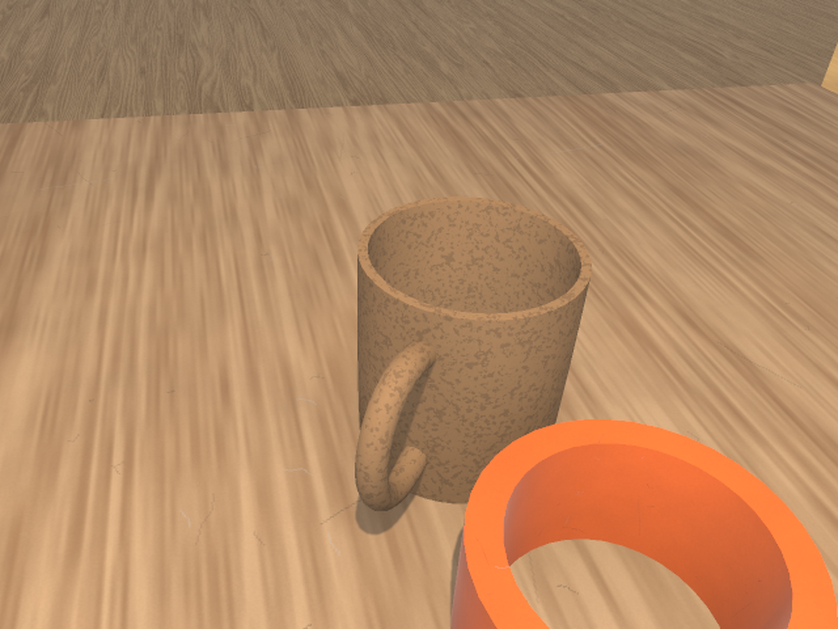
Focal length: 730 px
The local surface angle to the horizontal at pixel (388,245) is 90 degrees.
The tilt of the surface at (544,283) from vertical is 0 degrees.
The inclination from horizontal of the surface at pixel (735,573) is 90 degrees.
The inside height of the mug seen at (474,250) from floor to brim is 8 cm.
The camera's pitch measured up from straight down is 54 degrees.
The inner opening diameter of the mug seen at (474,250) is 7 cm.
